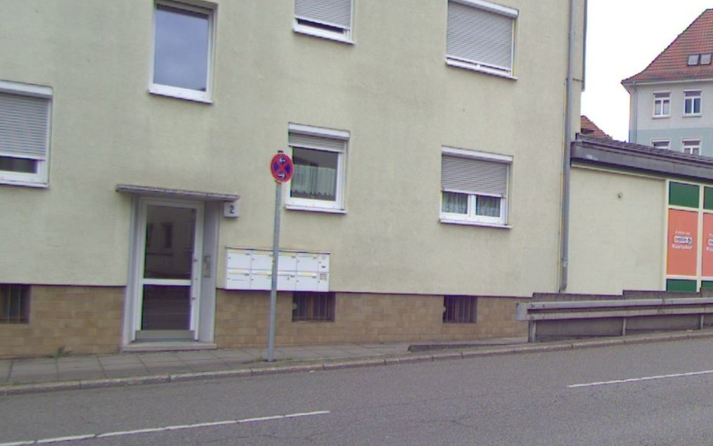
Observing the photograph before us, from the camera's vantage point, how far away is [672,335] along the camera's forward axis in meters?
13.1

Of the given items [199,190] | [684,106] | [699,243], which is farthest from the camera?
[684,106]

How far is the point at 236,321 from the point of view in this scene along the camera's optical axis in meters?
12.6

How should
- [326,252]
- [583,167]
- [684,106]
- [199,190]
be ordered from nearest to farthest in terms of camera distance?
[199,190]
[326,252]
[583,167]
[684,106]

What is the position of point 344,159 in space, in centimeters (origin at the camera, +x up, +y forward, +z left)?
(108, 1343, 19)

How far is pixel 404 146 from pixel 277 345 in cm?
421

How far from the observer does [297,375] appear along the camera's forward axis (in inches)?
381

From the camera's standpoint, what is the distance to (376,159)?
13.6m

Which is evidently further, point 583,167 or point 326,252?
point 583,167

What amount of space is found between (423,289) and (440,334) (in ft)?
2.88

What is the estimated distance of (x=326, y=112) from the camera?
13.3m

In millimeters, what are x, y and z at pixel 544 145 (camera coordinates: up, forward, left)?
(1574, 15051, -3886)

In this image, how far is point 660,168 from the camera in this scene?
1631 centimetres

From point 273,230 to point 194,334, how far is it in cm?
206

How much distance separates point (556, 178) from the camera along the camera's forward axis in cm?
1514

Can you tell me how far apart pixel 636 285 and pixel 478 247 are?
319 centimetres

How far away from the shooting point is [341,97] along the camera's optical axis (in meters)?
13.4

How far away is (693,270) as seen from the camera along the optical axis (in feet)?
54.5

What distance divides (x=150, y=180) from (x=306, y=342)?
341cm

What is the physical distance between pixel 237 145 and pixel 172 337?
10.3 feet

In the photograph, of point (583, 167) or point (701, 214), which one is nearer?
point (583, 167)

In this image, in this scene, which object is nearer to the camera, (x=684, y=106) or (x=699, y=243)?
(x=699, y=243)

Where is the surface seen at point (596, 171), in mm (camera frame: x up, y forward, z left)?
(1121, 15634, -5228)
